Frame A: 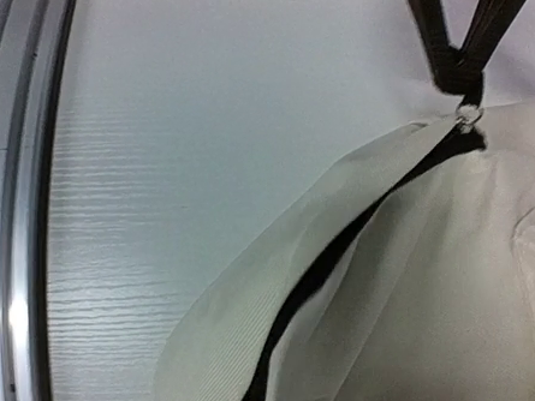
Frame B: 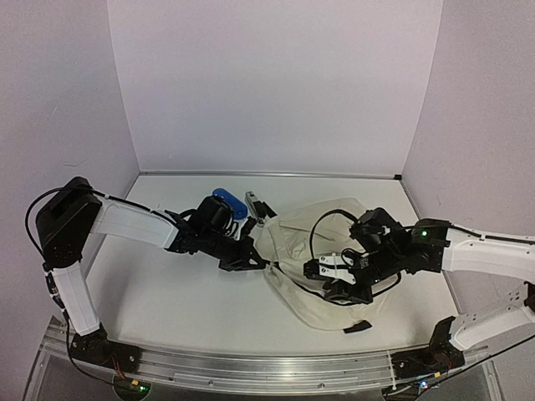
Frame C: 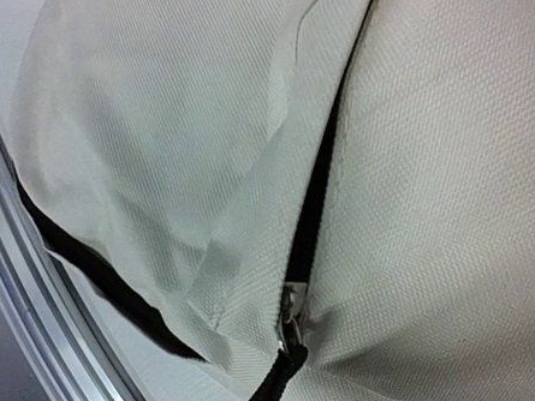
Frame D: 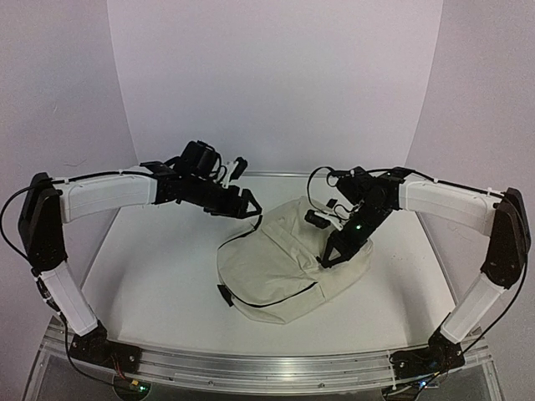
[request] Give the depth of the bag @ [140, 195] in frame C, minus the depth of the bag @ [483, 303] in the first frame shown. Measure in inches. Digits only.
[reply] -4.1
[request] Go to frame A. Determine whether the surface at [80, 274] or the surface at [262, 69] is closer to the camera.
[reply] surface at [80, 274]
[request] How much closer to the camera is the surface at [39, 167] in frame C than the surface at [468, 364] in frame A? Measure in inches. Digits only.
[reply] 2.0
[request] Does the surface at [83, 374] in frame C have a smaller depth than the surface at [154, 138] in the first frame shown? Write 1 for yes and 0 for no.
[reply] 0
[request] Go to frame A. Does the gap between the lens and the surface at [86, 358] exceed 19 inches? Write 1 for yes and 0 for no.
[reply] 0
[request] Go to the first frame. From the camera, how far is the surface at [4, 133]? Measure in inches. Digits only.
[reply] 8.3
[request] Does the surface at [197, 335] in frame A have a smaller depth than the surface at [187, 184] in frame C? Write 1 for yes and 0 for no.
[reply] 0
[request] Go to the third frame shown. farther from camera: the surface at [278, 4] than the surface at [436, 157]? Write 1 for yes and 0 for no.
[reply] 1
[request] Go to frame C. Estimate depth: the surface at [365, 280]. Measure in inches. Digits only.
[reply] 3.4
